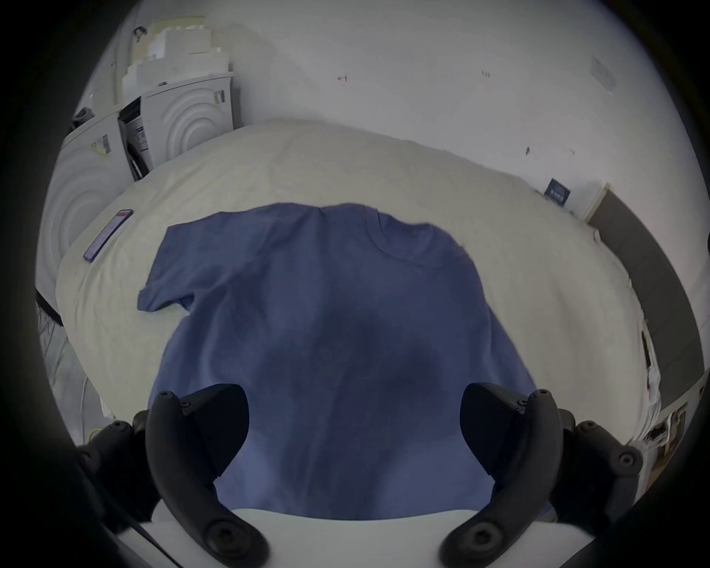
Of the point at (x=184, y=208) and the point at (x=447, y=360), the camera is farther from the point at (x=184, y=208).
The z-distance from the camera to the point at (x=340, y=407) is 144 mm.
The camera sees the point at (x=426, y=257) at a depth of 268 mm.
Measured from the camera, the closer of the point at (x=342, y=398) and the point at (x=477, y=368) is the point at (x=342, y=398).
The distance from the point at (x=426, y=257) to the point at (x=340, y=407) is 209 mm.
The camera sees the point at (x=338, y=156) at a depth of 478 mm.
